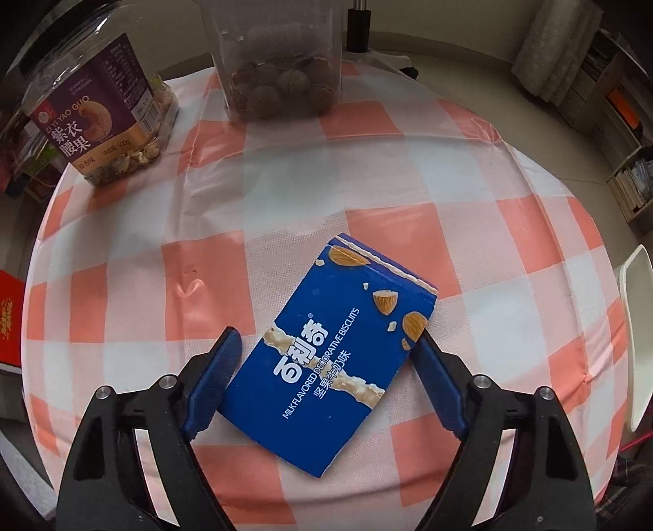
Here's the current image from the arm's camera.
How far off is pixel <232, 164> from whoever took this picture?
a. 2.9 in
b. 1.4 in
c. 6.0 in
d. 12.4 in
c.
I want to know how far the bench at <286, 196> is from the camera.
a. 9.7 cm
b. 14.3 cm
b.
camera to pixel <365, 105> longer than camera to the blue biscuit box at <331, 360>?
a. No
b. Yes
b.
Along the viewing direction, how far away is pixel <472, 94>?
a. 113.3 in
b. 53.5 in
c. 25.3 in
c.
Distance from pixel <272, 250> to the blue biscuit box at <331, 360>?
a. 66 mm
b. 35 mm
a.
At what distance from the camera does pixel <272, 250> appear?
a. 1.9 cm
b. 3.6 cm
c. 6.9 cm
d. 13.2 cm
d.
